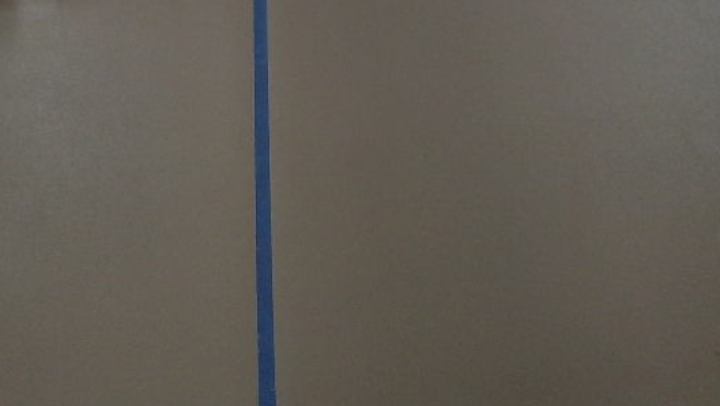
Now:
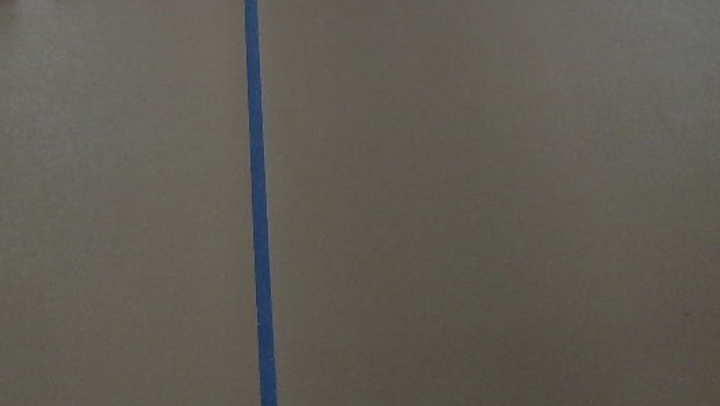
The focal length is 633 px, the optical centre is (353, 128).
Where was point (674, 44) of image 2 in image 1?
[702, 67]
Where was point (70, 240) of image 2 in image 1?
[61, 255]
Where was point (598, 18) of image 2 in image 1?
[622, 38]
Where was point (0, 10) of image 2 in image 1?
[1, 14]
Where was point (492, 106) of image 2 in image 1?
[510, 127]
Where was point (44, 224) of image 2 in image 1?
[35, 237]
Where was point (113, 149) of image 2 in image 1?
[111, 160]
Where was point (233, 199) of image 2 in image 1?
[235, 217]
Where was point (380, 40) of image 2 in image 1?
[394, 55]
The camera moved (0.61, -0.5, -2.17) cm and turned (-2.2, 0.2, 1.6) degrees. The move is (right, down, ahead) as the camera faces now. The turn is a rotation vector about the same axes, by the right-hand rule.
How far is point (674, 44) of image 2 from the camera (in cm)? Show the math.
Same point in image 1: (702, 67)
Lens distortion: small
With the camera's turn undone = (702, 67) rotated by (2.2, -0.2, -1.6) degrees = (699, 33)
Disparity in x = 699 - 674 = 25 px
Pixels from centre = 699 - 353 = 346 px
Depth = (focal length * move right - pixels from centre * move ahead) / disparity = (633 * 0.61 - 346 * (-2.17)) / 25 = (386.13 - (-750.82)) / 25 = 1136.95 / 25 = 45.5 cm
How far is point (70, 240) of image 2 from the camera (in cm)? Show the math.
Same point in image 1: (61, 255)
Lens distortion: small
With the camera's turn undone = (61, 255) rotated by (2.2, -0.2, -1.6) degrees = (64, 238)
Disparity in x = 64 - 70 = -6 px, too small to triangulate
Depth by eye ~ 43.0 cm
